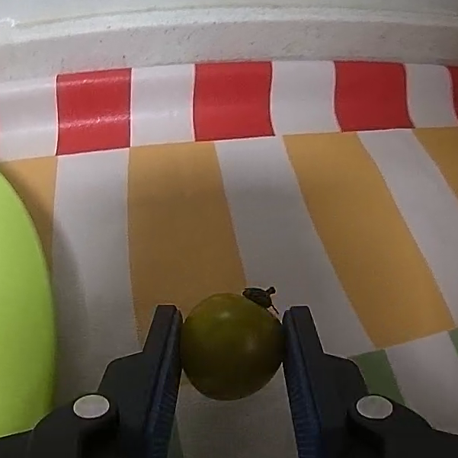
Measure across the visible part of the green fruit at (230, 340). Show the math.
Physical span ≈ 2.6 cm
Opposite edges: (224, 293), (239, 398)
Span in the image = sqrt((239 - 224)^2 + (398 - 293)^2) = 106 px
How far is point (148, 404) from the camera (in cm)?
7.9
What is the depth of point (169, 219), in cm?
18.0
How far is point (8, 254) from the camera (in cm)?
14.1
